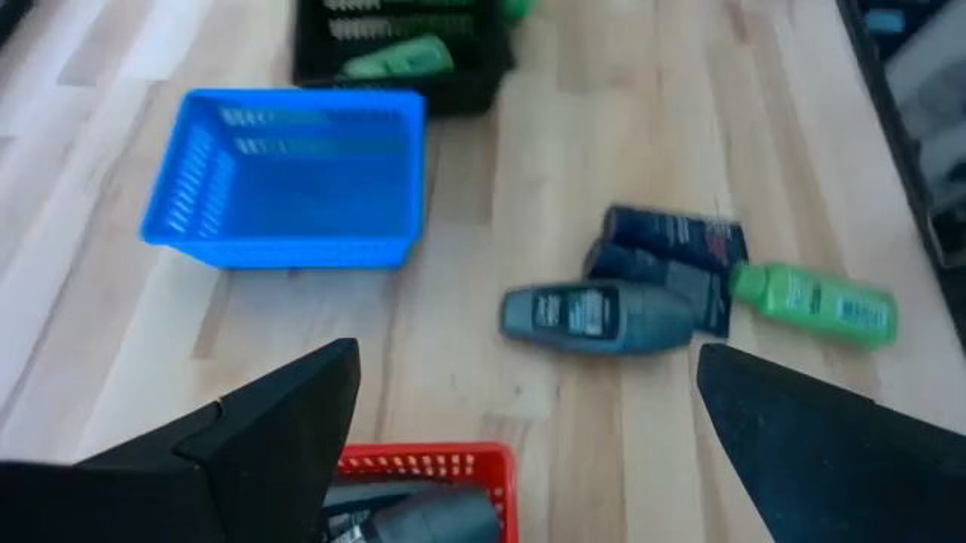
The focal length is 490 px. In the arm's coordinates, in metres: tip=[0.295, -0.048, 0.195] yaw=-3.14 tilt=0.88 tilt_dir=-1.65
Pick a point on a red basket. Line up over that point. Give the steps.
Red basket: at (461, 462)
Where the gripper would land: (482, 468)
Error right in the picture ≈ -0.011 m
Error up in the picture ≈ 0.004 m
Picture right, in the arm's axes = (cos(yaw), sin(yaw)) = (cos(-3.14), sin(-3.14)) = (-1.000, -0.002)
Picture up, in the arm's axes = (-sin(yaw), cos(yaw)) = (0.002, -1.000)
Move = error right × picture right + error up × picture up = -0.011 × (-1.000, -0.002) + 0.004 × (0.002, -1.000) = (0.011, -0.004) m
Goal = tip + move = (0.295, -0.048) + (0.011, -0.004) = (0.306, -0.052) m
Distance to move = √(0.011² + (-0.004)²) = 0.012 m
Lined up before the move (within 0.02 m)? 0.012 < 0.02, so yes
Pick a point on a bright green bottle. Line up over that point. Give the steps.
Bright green bottle: at (826, 303)
Where the gripper would land: (482, 468)
Error right in the picture ≈ 0.220 m
Error up in the picture ≈ 0.102 m
Picture right, in the arm's axes = (cos(yaw), sin(yaw)) = (cos(-3.14), sin(-3.14)) = (-1.000, -0.002)
Picture up, in the arm's axes = (-sin(yaw), cos(yaw)) = (0.002, -1.000)
Move = error right × picture right + error up × picture up = 0.220 × (-1.000, -0.002) + 0.102 × (0.002, -1.000) = (-0.220, -0.102) m
Goal = tip + move = (0.295, -0.048) + (-0.220, -0.102) = (0.075, -0.150) m
Distance to move = √((-0.220)² + (-0.102)²) = 0.242 m
Lined up before the move (within 0.02 m)? 0.242 ≥ 0.02, so no
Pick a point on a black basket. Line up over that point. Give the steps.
Black basket: at (347, 29)
Where the gripper would land: (482, 468)
Error right in the picture ≈ -0.112 m
Error up in the picture ≈ 0.338 m
Picture right, in the arm's axes = (cos(yaw), sin(yaw)) = (cos(-3.14), sin(-3.14)) = (-1.000, -0.002)
Picture up, in the arm's axes = (-sin(yaw), cos(yaw)) = (0.002, -1.000)
Move = error right × picture right + error up × picture up = -0.112 × (-1.000, -0.002) + 0.338 × (0.002, -1.000) = (0.113, -0.338) m
Goal = tip + move = (0.295, -0.048) + (0.113, -0.338) = (0.408, -0.386) m
Distance to move = √(0.113² + (-0.338)²) = 0.356 m
Lined up before the move (within 0.02 m)? 0.356 ≥ 0.02, so no
